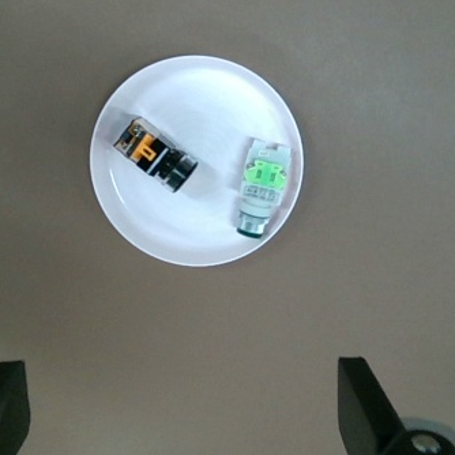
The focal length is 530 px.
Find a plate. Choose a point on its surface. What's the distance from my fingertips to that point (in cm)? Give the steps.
Where the fingertips would meet: pixel (182, 368), depth ~ 16.4 cm
Plate: pixel (206, 102), depth ~ 45.3 cm
Forward = object depth - fingertip depth = 45.3 - 16.4 = 28.9 cm
Right of the fingertips ~ 0.2 cm
Down from the fingertips ~ -12.3 cm
Distance = sqrt(forward**2 + right**2 + down**2) = sqrt(28.9**2 + 0.2**2 + (-12.3)**2) = 31.4 cm
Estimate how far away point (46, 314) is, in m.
0.505
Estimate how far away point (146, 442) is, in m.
0.527
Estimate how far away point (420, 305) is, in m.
0.485
